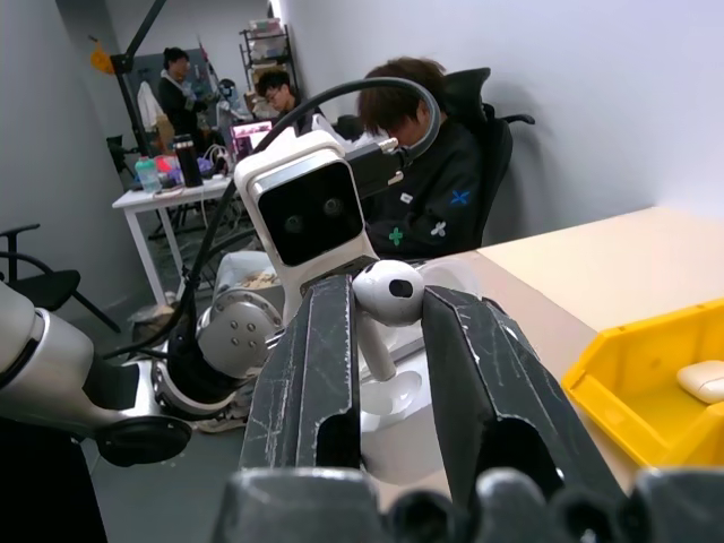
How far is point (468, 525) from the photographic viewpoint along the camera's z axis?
4.7 centimetres

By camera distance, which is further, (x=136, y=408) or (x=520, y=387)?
(x=136, y=408)

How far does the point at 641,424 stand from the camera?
314mm

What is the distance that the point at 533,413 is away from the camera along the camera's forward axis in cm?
6.1

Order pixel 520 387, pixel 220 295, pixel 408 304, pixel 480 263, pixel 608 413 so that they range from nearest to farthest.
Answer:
1. pixel 520 387
2. pixel 408 304
3. pixel 220 295
4. pixel 608 413
5. pixel 480 263

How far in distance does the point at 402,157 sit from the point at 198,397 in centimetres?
22.1

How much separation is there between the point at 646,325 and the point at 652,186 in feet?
1.908

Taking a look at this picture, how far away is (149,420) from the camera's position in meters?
0.318

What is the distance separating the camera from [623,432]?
32.4 centimetres

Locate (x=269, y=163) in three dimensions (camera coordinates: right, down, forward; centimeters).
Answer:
(-3.4, -4.3, 18.1)

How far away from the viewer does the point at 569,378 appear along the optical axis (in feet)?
1.261

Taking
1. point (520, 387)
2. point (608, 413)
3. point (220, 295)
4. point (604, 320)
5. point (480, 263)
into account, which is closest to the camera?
point (520, 387)

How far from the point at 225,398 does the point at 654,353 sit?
0.367 metres

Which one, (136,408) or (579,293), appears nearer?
(136,408)

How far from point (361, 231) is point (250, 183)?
5.1 cm

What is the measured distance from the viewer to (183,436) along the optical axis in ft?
1.133

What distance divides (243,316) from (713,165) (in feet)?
2.662

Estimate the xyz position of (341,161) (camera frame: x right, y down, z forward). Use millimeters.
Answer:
(-6, -43, 178)

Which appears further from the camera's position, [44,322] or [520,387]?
[44,322]

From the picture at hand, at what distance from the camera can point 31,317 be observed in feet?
0.927

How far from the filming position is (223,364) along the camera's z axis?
292 mm

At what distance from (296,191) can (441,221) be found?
3.434 feet

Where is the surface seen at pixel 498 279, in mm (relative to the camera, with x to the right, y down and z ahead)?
(217, 16, 675)
